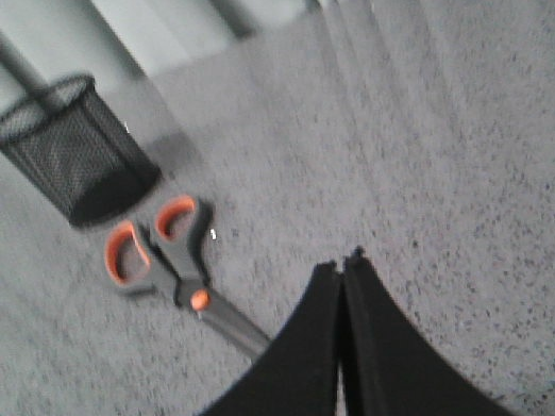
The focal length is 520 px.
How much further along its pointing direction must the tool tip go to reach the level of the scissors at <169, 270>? ~0.184m
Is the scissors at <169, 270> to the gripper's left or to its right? Left
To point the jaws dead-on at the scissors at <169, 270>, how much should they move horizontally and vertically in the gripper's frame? 0.107m left, 0.109m down
